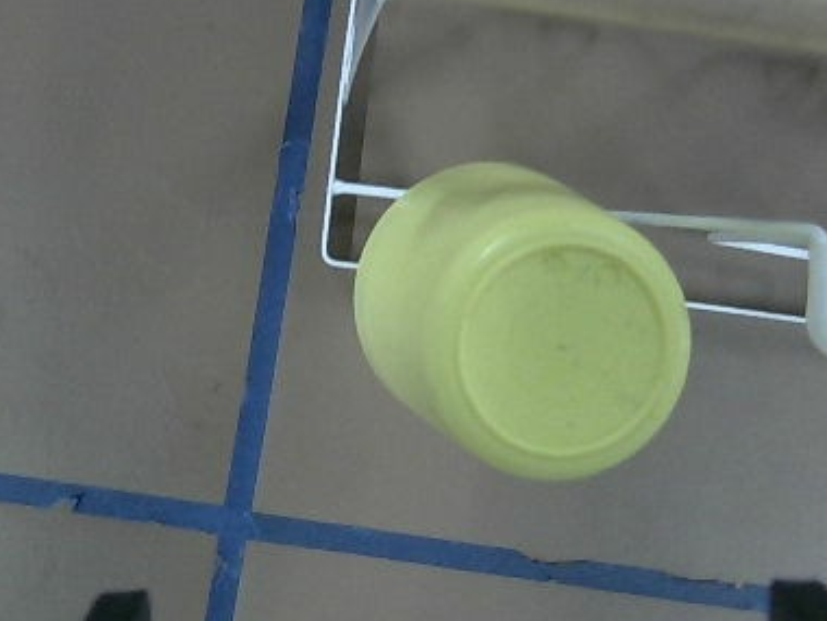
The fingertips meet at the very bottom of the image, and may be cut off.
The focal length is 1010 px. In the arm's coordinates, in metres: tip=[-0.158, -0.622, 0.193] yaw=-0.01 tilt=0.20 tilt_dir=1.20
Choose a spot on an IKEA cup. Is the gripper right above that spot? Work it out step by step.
IKEA cup: at (521, 319)
Going straight down, the gripper lands at: (375, 449)
Error right in the image ≈ 0.021 m
Error up in the image ≈ 0.045 m
Image right, in the arm's axes = (cos(yaw), sin(yaw)) = (cos(-0.01), sin(-0.01)) = (1.000, -0.010)
Image up, in the arm's axes = (-sin(yaw), cos(yaw)) = (0.010, 1.000)
Move = error right × image right + error up × image up = 0.021 × (1.000, -0.010) + 0.045 × (0.010, 1.000) = (0.021, 0.045) m
Goal = tip + move = (-0.158, -0.622) + (0.021, 0.045) = (-0.137, -0.577) m
Length of the move = √(0.021² + 0.045²) = 0.050 m
Lined up (within 0.02 m)? 0.050 ≥ 0.02, so no
